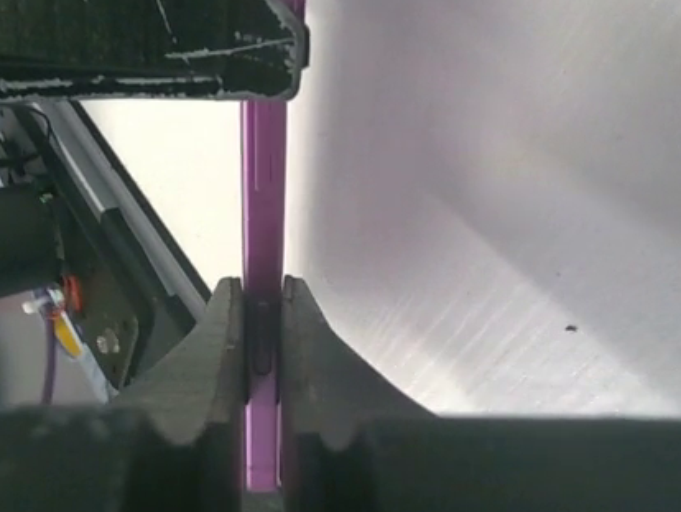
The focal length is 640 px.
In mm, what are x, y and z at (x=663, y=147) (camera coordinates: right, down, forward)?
(63, -22, 131)

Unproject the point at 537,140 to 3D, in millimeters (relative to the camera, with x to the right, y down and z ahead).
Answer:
(44, -26, 149)

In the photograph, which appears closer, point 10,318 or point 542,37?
point 542,37

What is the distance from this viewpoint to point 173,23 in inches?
3.59

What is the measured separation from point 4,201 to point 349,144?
0.759 ft

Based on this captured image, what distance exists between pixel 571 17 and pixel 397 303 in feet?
0.30

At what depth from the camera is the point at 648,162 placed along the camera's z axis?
13.4 centimetres

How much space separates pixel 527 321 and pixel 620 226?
0.113ft

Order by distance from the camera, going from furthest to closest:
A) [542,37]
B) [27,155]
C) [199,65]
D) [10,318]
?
[10,318], [27,155], [542,37], [199,65]

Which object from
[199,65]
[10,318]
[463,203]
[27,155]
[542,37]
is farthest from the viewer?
[10,318]

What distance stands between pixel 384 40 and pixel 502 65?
0.119ft

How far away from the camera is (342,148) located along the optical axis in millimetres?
193

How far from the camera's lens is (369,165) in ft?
0.61

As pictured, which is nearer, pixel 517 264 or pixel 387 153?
pixel 517 264

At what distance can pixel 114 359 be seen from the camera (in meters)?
0.34

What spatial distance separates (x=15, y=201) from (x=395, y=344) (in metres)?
0.24

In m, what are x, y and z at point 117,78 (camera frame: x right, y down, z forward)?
(-0.034, -0.027, 0.093)

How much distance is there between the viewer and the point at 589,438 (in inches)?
1.40

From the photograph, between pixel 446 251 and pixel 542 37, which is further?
pixel 446 251

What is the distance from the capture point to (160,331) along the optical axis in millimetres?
308

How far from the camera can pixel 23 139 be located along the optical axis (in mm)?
366

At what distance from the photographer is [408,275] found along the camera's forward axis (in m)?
0.19

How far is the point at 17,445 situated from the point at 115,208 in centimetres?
30.8
